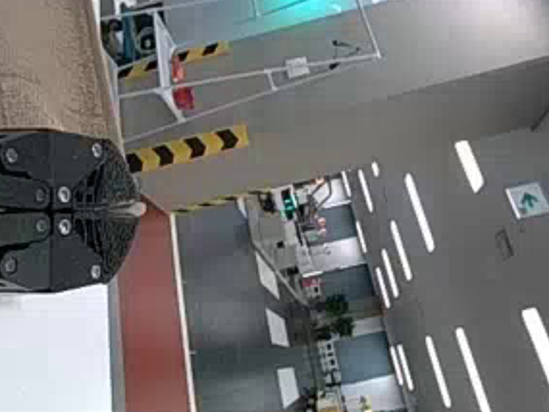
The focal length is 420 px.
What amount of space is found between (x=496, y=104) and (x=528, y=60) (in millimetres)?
374

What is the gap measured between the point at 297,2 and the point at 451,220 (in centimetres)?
358.3

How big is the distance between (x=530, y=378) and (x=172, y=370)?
3360 millimetres

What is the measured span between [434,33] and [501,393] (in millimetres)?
4310

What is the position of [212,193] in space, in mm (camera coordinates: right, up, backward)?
(-425, 86, -2903)

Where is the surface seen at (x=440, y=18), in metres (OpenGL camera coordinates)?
(0.935, 1.061, -2.343)

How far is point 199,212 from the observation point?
416.9cm

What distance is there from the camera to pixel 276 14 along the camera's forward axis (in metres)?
2.54

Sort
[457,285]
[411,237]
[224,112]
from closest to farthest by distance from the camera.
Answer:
[224,112]
[457,285]
[411,237]

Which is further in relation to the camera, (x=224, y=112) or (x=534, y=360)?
(x=534, y=360)

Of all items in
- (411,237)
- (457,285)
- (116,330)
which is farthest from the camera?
(411,237)

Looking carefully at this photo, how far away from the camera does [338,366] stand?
43.973 ft

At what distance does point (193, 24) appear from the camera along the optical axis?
8.481ft

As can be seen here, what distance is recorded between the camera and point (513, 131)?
3.15 metres

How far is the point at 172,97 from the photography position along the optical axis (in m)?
2.17

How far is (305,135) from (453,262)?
3.83 m

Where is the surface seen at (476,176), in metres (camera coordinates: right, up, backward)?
(1.933, 0.285, -3.966)

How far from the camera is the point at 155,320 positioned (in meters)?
2.55

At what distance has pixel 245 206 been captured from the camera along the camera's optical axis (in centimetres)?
697.0

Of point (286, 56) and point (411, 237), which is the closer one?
point (286, 56)

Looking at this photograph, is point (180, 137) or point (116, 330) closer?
point (116, 330)

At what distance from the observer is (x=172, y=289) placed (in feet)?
9.60

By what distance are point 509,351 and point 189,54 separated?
4167 millimetres
